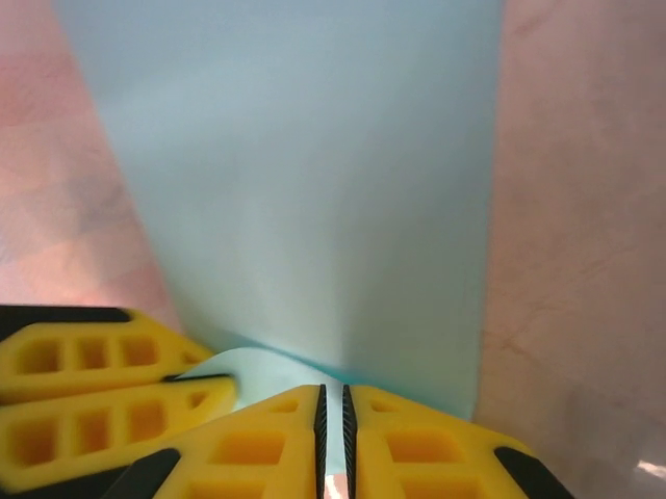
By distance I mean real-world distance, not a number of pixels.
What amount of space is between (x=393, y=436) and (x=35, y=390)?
8.6 centimetres

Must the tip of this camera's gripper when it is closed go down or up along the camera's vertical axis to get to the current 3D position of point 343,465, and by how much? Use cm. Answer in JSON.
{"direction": "down", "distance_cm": 2.0}

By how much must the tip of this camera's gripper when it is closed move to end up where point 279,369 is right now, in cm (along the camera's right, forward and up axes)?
(-1.5, 1.9, 0.3)

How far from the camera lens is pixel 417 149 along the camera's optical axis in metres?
0.063

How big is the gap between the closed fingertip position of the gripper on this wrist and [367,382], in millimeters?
9

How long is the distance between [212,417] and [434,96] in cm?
10.1

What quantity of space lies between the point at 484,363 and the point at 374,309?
2.3 cm

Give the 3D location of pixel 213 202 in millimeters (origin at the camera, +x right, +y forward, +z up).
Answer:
(-28, 101, 12)

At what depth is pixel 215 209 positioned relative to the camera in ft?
0.335

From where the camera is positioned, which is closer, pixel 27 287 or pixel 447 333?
pixel 447 333

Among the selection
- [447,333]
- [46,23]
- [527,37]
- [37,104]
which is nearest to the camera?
[527,37]

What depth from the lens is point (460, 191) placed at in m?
0.062

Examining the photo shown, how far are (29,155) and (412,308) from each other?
0.573 ft

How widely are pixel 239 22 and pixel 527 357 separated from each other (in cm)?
7.7

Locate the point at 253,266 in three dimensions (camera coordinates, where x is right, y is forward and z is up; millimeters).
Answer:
(-19, 102, -4)

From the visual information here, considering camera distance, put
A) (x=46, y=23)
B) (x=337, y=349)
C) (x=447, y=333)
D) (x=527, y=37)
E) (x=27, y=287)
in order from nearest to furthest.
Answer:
(x=527, y=37), (x=447, y=333), (x=337, y=349), (x=46, y=23), (x=27, y=287)

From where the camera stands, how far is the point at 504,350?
0.223 ft

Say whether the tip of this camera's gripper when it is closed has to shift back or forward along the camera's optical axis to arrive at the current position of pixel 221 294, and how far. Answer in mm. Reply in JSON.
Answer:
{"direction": "forward", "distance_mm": 25}

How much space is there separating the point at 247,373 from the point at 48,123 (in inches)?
4.48

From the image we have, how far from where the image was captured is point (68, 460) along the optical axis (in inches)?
3.50

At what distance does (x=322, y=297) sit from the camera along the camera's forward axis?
9.1cm

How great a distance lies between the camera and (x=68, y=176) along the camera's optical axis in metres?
0.152

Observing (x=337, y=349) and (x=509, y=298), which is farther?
(x=337, y=349)

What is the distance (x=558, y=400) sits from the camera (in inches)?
2.58

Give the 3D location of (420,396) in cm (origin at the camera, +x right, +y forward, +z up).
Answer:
(1.9, 8.5, -3.0)

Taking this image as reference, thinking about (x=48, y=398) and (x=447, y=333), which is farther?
(x=48, y=398)

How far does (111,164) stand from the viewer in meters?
0.127
